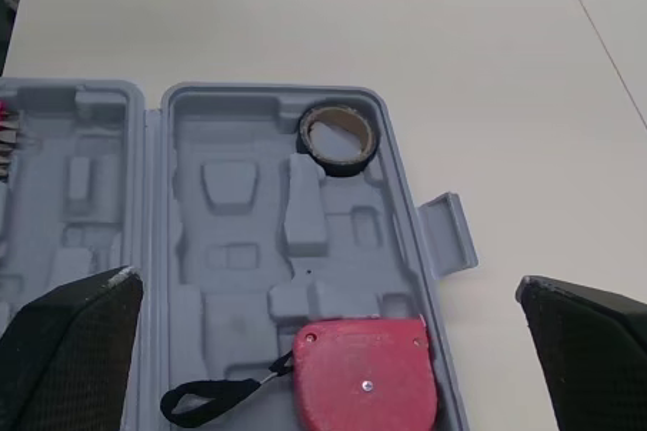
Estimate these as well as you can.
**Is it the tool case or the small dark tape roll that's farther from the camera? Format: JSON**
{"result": "small dark tape roll"}

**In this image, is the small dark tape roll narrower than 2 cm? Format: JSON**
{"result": false}

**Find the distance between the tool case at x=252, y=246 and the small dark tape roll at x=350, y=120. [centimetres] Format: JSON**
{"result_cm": 9.4}

